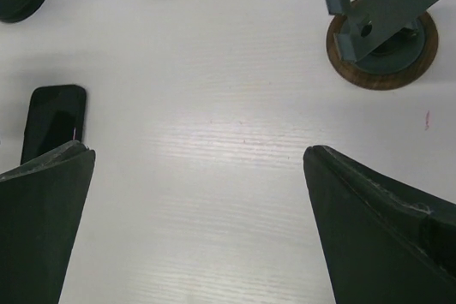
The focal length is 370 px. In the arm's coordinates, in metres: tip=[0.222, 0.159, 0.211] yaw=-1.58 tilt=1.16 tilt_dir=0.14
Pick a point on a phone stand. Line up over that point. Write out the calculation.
Phone stand: pixel (383, 32)
Going straight down, the gripper lands at: (274, 179)
Offset right in the image ≈ 0.094 m
Offset up in the image ≈ 0.098 m
Image right, in the arm's axes = (cos(yaw), sin(yaw)) = (cos(-1.58), sin(-1.58)) = (-0.009, -1.000)
Image up, in the arm's axes = (-sin(yaw), cos(yaw)) = (1.000, -0.009)
Move = offset right · image right + offset up · image up = 0.094 · (-0.009, -1.000) + 0.098 · (1.000, -0.009) = (0.097, -0.095) m
Target = tip + move = (0.222, 0.159) + (0.097, -0.095) = (0.319, 0.064) m
Length of the move = √(0.097² + (-0.095)²) = 0.136 m
Lined up already (within 0.02 m)? 0.136 ≥ 0.02, so no
